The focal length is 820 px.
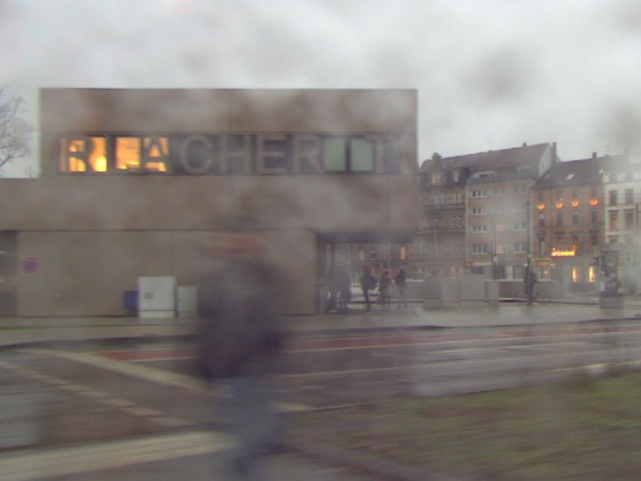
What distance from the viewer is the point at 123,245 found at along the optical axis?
2892 cm

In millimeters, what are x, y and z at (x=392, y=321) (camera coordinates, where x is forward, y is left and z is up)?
(23436, -2092, -2252)

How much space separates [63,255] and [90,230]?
122 centimetres

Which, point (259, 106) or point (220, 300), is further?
point (259, 106)

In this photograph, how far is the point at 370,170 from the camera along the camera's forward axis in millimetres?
28289

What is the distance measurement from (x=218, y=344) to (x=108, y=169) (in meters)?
25.4

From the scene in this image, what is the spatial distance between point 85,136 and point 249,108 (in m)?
5.60

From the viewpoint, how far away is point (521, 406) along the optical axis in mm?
7879

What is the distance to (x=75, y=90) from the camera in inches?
1148

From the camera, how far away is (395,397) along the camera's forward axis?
28.8 feet

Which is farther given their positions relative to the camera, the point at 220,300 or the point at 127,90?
the point at 127,90

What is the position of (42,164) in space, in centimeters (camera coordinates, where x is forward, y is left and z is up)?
(2918, 927, 243)

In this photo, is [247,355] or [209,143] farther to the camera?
[209,143]

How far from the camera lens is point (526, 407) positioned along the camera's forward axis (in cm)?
791

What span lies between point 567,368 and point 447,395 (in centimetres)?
222

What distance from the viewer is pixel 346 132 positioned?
93.9 feet

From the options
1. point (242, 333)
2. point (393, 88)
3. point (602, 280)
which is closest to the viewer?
point (242, 333)

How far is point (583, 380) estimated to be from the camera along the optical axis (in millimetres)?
9667

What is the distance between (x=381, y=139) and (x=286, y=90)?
3.64 m

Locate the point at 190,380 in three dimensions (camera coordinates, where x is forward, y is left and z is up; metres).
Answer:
(4.66, 0.71, -0.75)

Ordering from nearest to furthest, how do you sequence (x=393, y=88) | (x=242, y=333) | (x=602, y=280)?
1. (x=242, y=333)
2. (x=393, y=88)
3. (x=602, y=280)

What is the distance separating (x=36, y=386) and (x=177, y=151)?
892 cm

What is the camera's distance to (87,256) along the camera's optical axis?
29.0m
